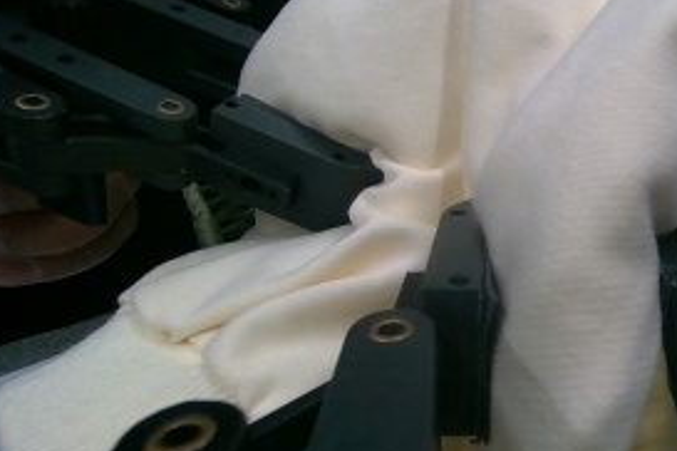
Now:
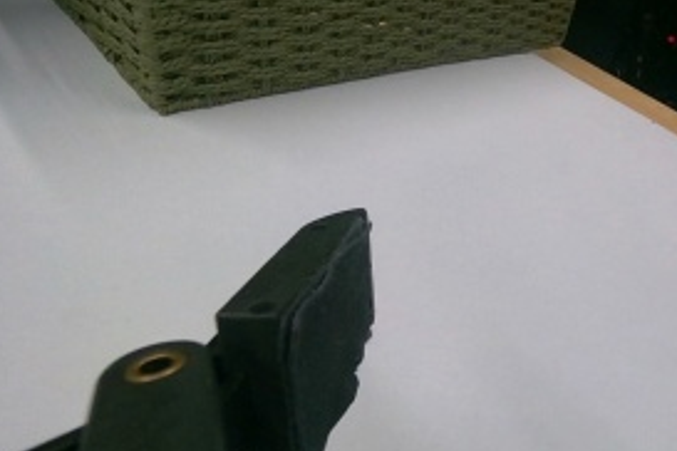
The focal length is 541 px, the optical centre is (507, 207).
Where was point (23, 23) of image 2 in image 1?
hidden
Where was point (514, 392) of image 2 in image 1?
out of view
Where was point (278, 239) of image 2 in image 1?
out of view
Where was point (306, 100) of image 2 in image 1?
out of view
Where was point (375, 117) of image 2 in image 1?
out of view
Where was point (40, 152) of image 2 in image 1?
out of view
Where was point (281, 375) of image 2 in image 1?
on the gripper
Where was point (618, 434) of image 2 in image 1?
out of view
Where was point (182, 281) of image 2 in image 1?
out of view
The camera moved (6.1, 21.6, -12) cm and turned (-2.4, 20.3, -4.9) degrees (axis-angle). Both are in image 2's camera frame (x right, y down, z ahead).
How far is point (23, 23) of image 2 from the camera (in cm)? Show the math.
Same point in image 1: hidden, so can't triangulate
Estimated depth ≈ 33.9 cm
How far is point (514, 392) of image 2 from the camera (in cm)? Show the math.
Same point in image 1: out of view, so can't triangulate
Estimated depth ≈ 21.3 cm
